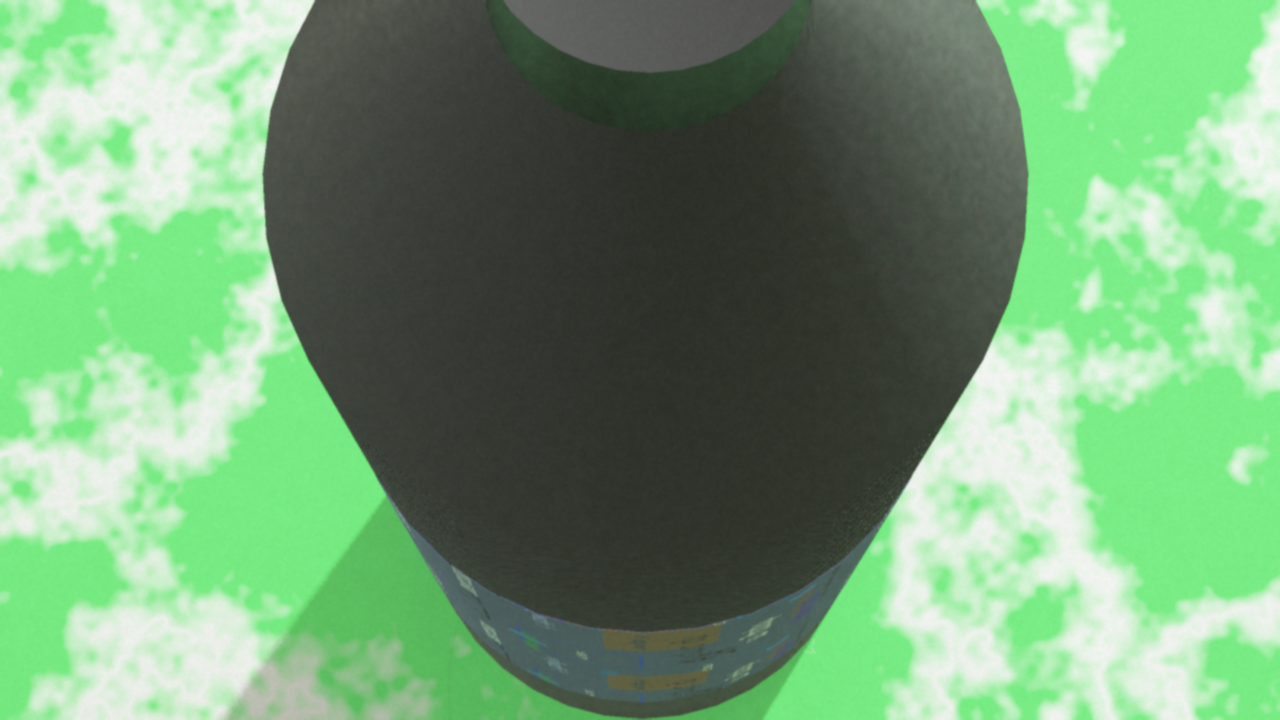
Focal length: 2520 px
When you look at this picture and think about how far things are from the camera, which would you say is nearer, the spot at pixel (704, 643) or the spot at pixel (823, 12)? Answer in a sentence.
Between the spot at pixel (823, 12) and the spot at pixel (704, 643), the nearer to the camera turns out to be the spot at pixel (823, 12).
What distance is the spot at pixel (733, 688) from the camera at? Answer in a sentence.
In camera coordinates, the spot at pixel (733, 688) has a depth of 48.2 cm.
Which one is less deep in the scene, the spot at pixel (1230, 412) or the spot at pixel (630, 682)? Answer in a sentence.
In the depth comparison of the spot at pixel (1230, 412) and the spot at pixel (630, 682), the closer one is the spot at pixel (630, 682).
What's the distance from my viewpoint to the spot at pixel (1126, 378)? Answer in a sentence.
The camera is separated from the spot at pixel (1126, 378) by 52.2 cm.
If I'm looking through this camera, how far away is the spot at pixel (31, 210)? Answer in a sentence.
The spot at pixel (31, 210) sits 52.9 cm from the camera.
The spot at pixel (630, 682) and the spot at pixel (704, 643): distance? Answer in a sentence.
The distance of the spot at pixel (630, 682) from the spot at pixel (704, 643) is about 5.5 cm.
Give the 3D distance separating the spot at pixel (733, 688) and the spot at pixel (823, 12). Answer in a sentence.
Measured in 3D, the distance from the spot at pixel (733, 688) to the spot at pixel (823, 12) is 26.1 cm.
